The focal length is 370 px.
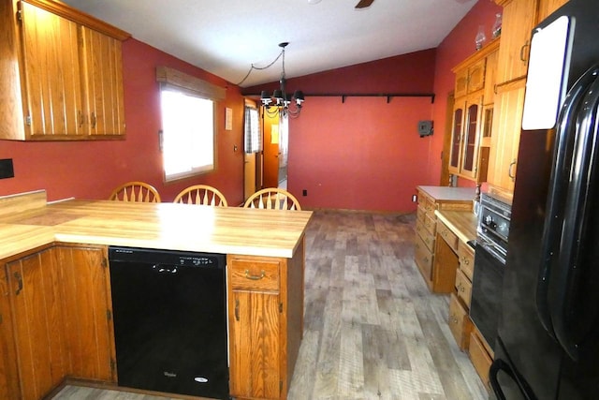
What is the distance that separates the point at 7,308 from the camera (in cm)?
161

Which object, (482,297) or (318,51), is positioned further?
(318,51)

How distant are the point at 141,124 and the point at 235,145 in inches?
110

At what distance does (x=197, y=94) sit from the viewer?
475cm

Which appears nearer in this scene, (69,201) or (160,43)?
(69,201)

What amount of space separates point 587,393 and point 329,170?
6.18m

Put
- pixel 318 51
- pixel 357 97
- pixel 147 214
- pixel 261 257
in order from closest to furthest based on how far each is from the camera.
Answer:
pixel 261 257 < pixel 147 214 < pixel 318 51 < pixel 357 97

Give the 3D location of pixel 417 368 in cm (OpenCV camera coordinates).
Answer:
(71, 101, 224)

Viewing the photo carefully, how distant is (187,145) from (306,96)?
8.81 feet

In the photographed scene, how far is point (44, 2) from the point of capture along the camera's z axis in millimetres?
1947

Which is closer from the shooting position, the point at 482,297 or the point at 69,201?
the point at 482,297

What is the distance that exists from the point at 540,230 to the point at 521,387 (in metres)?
0.45

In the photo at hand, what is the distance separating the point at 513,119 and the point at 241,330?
1.71 m

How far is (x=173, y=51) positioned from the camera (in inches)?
160

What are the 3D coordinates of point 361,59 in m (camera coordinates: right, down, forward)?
(1.05, -2.36, 6.29)

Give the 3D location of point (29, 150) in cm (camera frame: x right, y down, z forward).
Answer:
(-173, -32, 240)

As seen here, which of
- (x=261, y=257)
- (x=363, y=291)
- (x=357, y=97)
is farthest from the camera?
(x=357, y=97)

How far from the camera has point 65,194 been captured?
2.74 meters

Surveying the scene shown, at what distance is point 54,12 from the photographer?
2.04m

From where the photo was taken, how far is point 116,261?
1.80 metres

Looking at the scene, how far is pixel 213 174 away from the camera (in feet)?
18.3

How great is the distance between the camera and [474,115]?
3459mm

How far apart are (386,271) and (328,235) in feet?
4.87
